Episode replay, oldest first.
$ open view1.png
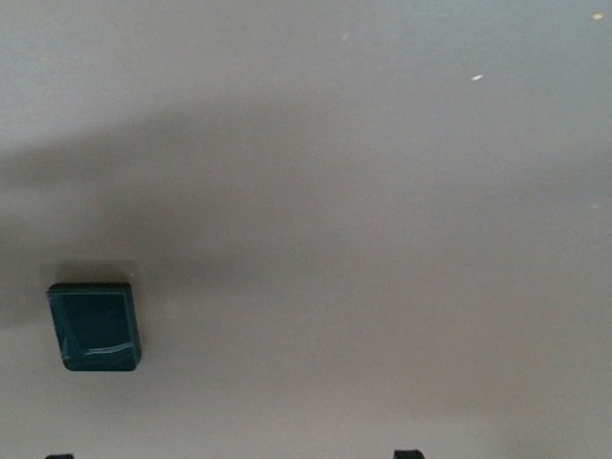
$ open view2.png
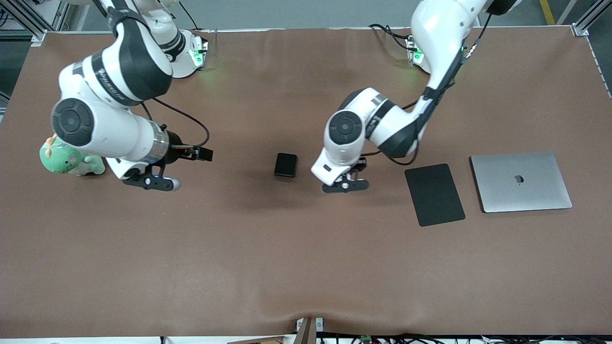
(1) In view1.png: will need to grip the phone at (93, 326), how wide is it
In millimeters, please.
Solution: 75 mm
